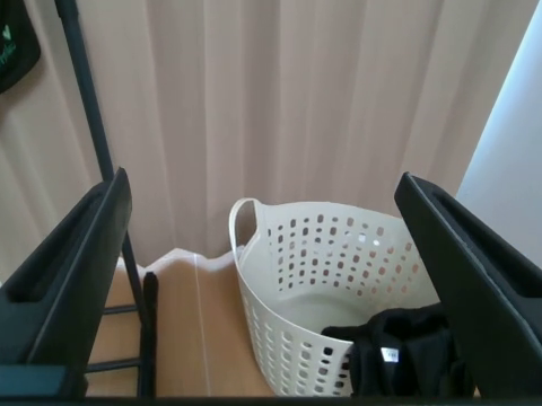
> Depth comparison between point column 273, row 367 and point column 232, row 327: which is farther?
point column 232, row 327
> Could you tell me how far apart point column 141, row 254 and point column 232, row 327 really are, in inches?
roughly 13.2 inches
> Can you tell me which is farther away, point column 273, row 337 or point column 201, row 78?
point column 201, row 78
